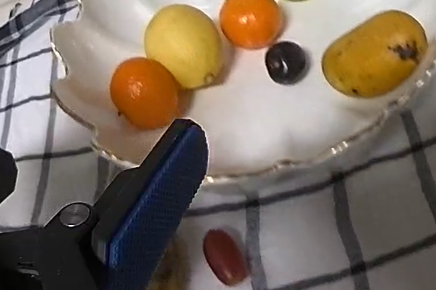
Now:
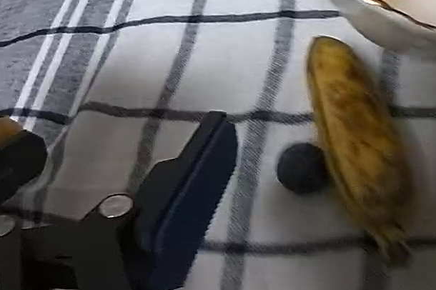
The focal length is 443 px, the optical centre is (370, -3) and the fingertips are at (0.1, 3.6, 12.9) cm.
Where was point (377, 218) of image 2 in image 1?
[152, 288]
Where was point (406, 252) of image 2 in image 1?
out of view
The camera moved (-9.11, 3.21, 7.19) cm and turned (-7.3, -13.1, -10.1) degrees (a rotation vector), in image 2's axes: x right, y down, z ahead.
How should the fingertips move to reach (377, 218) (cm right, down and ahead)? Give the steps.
Same point in image 1: (152, 288)
Lens distortion: too large to triangulate
Depth by eye ≈ 13.2 cm
Right of the camera ≈ 0.2 cm
Down from the camera ≈ 7.2 cm
Offset = (right, down, depth) - fingertips = (0.2, 7.2, 13.2) - (0.1, 3.6, 12.9) = (0.1, 3.6, 0.3) cm
If I closed now, would that point be between the fingertips? no
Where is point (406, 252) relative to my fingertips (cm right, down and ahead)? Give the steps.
Same point in image 1: out of view, so can't triangulate
Depth by eye ≈ 12.6 cm
Right of the camera ≈ 1.2 cm
Down from the camera ≈ 8.3 cm
Offset = (right, down, depth) - fingertips = (1.2, 8.3, 12.6) - (0.1, 3.6, 12.9) = (1.1, 4.7, -0.3) cm
If I closed now, would that point be between the fingertips? no
